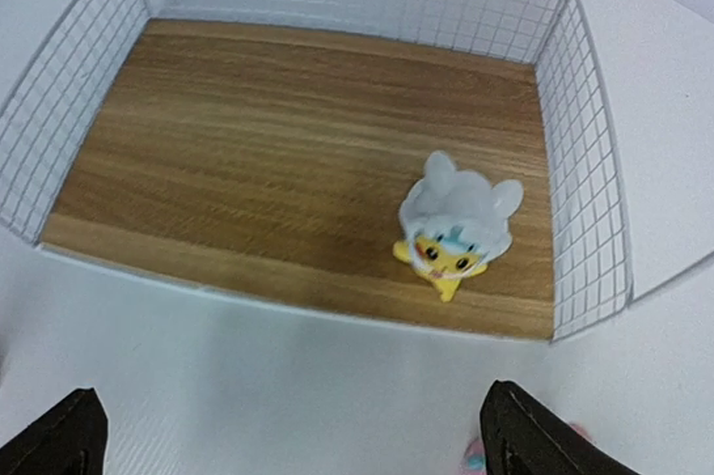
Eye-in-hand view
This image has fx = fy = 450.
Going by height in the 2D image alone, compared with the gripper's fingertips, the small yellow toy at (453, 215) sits higher.
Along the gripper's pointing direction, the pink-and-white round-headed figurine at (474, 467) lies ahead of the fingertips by 0.04 m.
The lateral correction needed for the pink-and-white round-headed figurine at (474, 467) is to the right.
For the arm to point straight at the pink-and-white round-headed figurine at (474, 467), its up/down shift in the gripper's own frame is 0.11 m down.
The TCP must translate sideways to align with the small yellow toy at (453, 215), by 0.06 m right.
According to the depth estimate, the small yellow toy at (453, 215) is 0.16 m from the camera.
